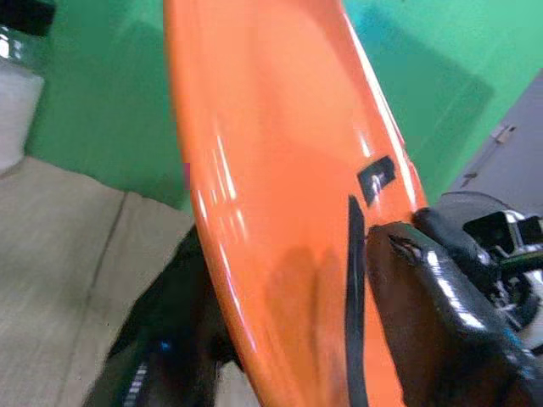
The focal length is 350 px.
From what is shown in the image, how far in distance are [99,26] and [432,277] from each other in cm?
38.0

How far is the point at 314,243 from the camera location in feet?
0.357

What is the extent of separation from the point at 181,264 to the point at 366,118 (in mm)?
163

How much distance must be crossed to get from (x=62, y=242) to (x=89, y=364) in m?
0.119

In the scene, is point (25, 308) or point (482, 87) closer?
point (25, 308)

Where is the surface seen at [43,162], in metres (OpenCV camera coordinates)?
(-0.251, -0.046, 0.375)

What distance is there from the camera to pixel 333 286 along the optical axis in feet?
0.350

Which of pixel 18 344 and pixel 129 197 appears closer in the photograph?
pixel 18 344

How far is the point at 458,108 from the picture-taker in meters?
0.483

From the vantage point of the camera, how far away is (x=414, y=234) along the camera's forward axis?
84mm

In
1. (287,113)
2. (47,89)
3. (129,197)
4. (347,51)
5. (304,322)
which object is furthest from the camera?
(129,197)

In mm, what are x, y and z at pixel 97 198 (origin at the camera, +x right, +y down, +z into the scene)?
(-193, -6, 375)

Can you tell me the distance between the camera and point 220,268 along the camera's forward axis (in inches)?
2.43

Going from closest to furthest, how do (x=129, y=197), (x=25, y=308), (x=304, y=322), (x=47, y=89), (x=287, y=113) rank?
(x=304, y=322), (x=287, y=113), (x=25, y=308), (x=47, y=89), (x=129, y=197)

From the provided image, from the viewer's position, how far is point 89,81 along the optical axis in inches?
13.89

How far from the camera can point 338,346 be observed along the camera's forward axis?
0.324ft

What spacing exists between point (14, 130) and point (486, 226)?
420 mm

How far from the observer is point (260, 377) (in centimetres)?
6.3

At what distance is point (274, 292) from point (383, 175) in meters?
0.138

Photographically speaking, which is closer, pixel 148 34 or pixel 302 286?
pixel 302 286

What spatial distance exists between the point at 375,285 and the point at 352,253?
3.5 cm

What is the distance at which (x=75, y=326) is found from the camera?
9.57 inches

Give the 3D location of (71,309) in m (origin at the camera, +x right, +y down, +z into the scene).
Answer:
(-0.148, 0.077, 0.252)
